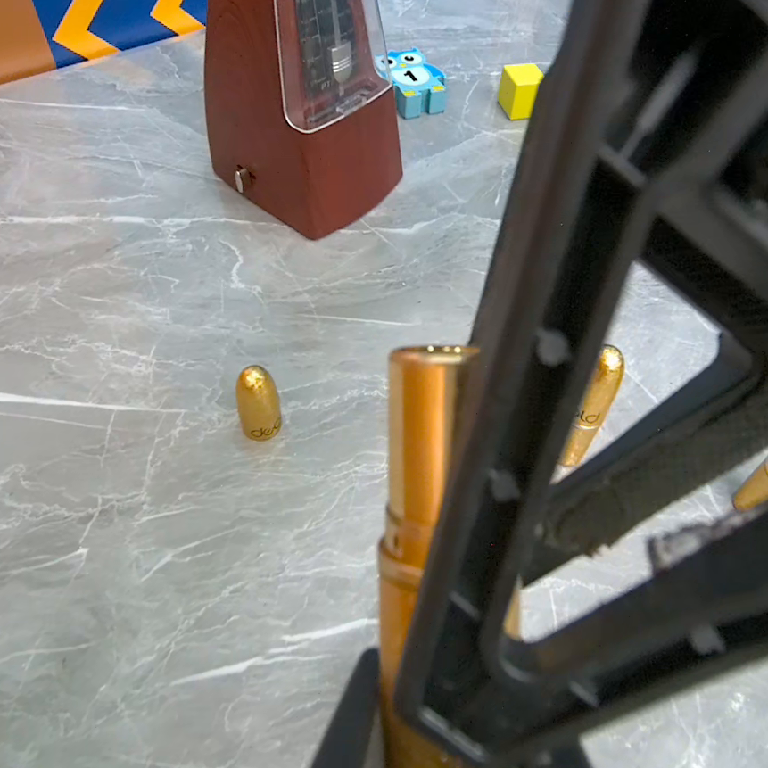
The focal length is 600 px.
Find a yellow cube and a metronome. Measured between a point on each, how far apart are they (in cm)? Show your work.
Yellow cube: pixel (520, 78), depth ≈ 48.1 cm
Metronome: pixel (301, 108), depth ≈ 33.5 cm
Difference across the image ≈ 15.7 cm
Depth difference = 48.1 - 33.5 = 14.6 cm
Total distance = √(difference across the image² + depth difference²) = √(15.7² + 14.6²) = 21.4 cm
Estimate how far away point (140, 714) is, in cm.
21.6
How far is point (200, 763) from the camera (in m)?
0.210
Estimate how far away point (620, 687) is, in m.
0.066
